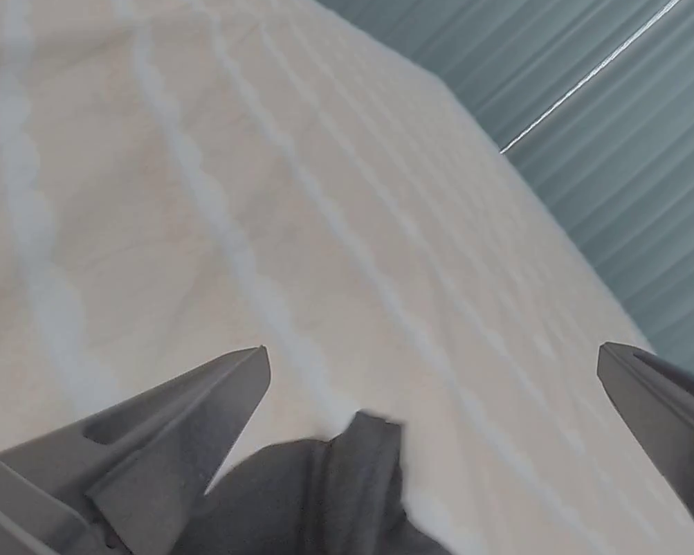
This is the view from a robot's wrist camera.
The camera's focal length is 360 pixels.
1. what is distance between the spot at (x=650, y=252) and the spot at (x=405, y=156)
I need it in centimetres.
127.9 cm
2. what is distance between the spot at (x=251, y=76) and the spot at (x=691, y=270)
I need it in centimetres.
157.3 cm
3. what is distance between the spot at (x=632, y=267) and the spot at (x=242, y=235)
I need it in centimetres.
147.4 cm
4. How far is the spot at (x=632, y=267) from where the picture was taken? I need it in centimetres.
111.7 cm
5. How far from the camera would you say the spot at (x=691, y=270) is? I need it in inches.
39.1 in
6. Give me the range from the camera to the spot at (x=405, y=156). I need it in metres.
0.367 m
